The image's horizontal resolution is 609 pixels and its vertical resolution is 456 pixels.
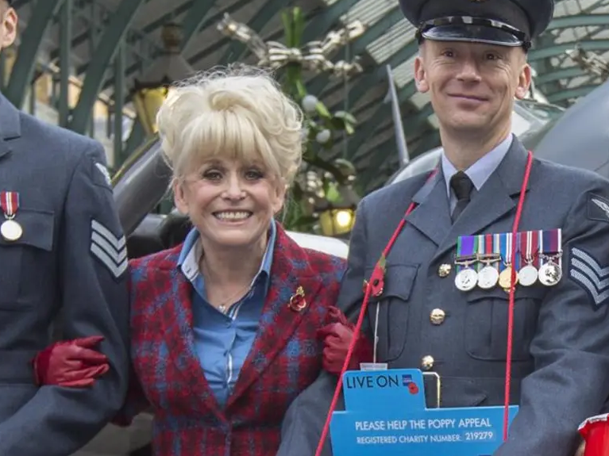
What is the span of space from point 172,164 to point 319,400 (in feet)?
2.46

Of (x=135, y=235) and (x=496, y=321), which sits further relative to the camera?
(x=135, y=235)

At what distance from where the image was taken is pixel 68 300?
3.69m

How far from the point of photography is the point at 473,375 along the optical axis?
3497 millimetres

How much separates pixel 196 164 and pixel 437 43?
66 centimetres

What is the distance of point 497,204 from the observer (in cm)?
362

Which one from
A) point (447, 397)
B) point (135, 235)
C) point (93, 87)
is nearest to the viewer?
point (447, 397)

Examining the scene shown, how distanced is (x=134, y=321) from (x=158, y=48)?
20.1 metres

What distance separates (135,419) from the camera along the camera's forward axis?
7.18m

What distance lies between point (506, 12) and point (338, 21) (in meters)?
21.5

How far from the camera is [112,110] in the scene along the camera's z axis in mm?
24175

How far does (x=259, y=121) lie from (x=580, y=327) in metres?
0.95

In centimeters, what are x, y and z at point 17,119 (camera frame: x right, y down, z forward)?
(-71, -27, 380)

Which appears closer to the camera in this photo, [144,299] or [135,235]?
[144,299]

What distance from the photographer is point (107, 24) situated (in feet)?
72.0

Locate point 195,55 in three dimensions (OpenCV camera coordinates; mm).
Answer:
(-1791, -2850, 25268)

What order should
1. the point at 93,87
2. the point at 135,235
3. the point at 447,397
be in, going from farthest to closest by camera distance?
the point at 93,87, the point at 135,235, the point at 447,397

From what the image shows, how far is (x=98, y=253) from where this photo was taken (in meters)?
3.70

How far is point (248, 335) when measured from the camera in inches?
151

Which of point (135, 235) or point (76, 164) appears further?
point (135, 235)

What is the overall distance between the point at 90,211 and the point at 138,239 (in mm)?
4165

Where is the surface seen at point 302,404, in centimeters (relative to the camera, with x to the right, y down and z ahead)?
(-1, 42, 359)

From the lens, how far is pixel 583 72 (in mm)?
28752
